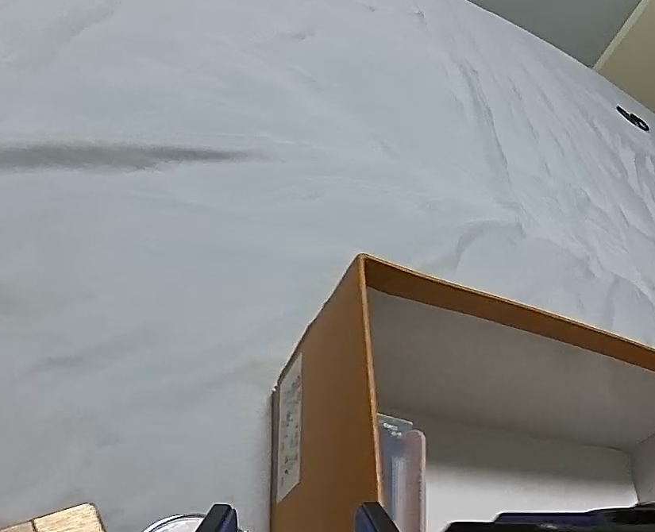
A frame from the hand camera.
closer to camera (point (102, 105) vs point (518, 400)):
point (518, 400)
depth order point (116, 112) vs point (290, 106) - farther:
point (290, 106)
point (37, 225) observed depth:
280 mm
